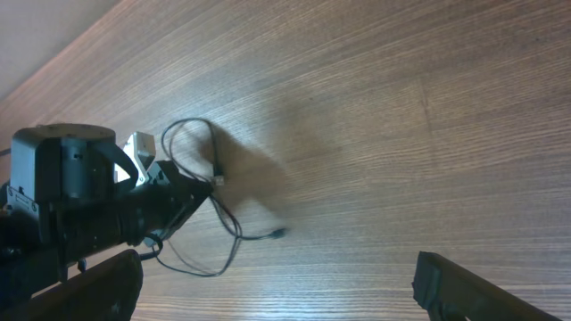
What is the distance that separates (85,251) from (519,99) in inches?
16.05

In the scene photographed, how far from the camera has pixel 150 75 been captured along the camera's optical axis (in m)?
0.46

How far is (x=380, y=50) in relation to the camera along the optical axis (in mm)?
308

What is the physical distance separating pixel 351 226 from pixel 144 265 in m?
0.39

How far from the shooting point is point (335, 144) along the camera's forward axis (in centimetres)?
34.1

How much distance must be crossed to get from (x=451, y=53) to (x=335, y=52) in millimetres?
118

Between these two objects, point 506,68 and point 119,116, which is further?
point 119,116

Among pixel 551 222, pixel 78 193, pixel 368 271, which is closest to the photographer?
pixel 78 193

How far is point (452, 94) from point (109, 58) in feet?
1.73

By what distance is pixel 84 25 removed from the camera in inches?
20.20

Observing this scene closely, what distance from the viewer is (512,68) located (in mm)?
260

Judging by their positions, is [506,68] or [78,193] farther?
[506,68]

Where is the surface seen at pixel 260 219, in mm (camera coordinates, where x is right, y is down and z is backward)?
(-31, 83, -399)

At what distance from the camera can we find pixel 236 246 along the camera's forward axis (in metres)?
0.42

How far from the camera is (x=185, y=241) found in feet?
1.53

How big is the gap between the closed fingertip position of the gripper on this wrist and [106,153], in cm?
21.5

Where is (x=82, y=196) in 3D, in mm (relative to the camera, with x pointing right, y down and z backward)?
(-165, 31, -237)

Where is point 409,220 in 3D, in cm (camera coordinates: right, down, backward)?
(13.8, 6.7, -31.5)

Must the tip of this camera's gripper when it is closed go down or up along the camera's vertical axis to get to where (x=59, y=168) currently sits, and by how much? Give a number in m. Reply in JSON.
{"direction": "up", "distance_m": 0.028}

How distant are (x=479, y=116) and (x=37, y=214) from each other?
38.8 cm

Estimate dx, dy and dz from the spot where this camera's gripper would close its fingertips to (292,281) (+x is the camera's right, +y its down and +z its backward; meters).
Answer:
(0.013, 0.129, -0.293)

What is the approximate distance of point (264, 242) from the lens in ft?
1.31

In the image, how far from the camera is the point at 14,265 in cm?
20.0

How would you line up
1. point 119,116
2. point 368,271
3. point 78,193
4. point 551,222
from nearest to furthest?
point 78,193 → point 551,222 → point 368,271 → point 119,116

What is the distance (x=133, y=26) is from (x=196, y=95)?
17.3cm

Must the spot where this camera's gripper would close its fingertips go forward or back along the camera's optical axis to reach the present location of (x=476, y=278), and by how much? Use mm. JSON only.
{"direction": "back", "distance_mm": 22}
